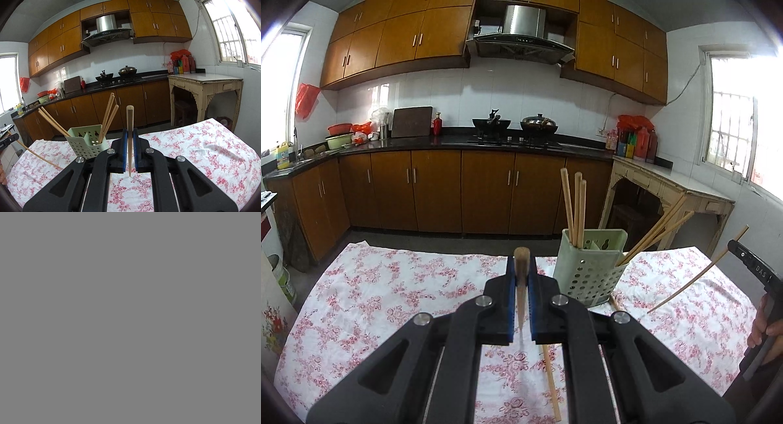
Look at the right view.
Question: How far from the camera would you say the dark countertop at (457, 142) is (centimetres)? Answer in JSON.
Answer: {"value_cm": 136.0}

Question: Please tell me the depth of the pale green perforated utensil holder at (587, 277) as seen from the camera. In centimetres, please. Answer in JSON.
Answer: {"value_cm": 31.1}

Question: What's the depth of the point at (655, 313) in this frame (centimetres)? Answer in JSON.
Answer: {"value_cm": 32.6}

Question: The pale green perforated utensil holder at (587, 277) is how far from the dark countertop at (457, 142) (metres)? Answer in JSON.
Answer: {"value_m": 1.355}

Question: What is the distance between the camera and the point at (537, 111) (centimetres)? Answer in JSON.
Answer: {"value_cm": 177.1}

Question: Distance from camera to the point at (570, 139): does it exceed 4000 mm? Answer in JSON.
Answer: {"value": false}

